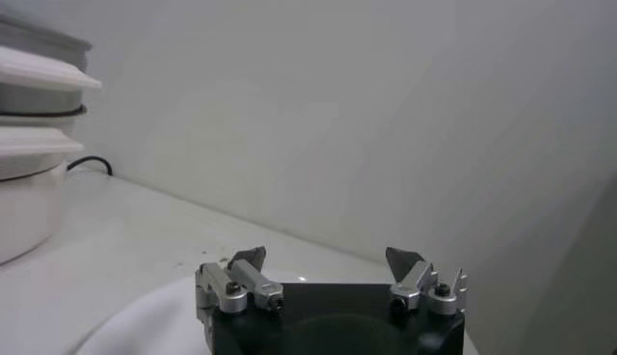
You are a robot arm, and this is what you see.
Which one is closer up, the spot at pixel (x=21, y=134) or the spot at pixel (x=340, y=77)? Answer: The spot at pixel (x=21, y=134).
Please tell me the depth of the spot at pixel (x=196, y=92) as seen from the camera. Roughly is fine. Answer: Around 542 mm.
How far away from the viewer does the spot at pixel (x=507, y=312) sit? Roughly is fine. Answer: Around 522 mm.
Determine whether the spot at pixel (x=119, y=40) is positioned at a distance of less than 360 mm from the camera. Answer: No.
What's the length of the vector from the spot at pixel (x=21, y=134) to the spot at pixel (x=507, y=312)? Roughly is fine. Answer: Around 672 mm.
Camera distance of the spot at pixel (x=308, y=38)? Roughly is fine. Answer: Around 498 mm.
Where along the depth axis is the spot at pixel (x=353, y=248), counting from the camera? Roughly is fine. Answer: Around 546 mm.
